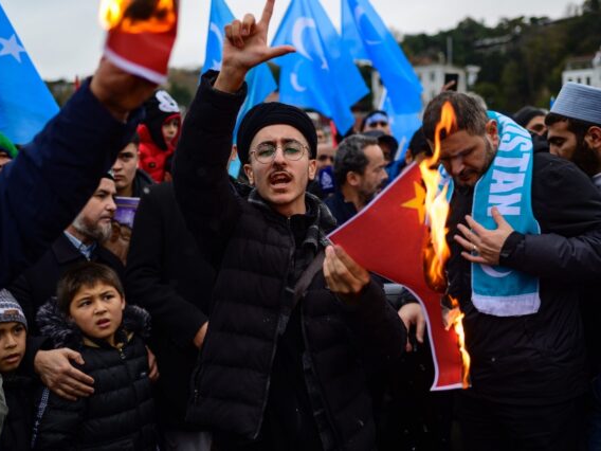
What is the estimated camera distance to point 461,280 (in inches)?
117

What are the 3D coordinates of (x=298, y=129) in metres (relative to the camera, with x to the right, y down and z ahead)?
(-0.01, -0.36, 2.37)

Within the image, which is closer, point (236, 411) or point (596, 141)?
point (236, 411)

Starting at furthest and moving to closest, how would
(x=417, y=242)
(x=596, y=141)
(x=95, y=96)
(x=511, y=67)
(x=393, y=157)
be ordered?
(x=511, y=67) → (x=393, y=157) → (x=596, y=141) → (x=417, y=242) → (x=95, y=96)

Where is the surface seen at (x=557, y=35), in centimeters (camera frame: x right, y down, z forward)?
(2893, -2142, 7207)

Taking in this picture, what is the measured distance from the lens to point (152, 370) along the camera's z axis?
3.11m

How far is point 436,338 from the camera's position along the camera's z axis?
2394 mm

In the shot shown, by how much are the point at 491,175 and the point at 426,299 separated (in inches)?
33.6

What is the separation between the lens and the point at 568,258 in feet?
8.57

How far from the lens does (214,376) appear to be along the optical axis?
2145 mm

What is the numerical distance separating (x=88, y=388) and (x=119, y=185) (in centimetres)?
153

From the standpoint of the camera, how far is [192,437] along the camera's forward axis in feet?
10.7

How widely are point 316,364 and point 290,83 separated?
4.75 metres

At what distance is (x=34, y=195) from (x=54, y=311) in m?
1.93

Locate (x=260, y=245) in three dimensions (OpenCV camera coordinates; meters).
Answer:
(-0.14, 0.07, 2.25)

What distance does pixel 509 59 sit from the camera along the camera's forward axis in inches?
3065

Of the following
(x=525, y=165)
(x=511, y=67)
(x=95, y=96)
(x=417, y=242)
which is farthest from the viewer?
(x=511, y=67)

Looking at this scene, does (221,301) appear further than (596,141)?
No

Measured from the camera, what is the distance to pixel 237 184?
102 inches

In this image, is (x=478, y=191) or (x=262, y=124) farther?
(x=478, y=191)

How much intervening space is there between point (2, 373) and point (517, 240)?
7.62 feet

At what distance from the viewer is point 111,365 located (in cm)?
293

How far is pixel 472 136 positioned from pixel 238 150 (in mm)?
1079
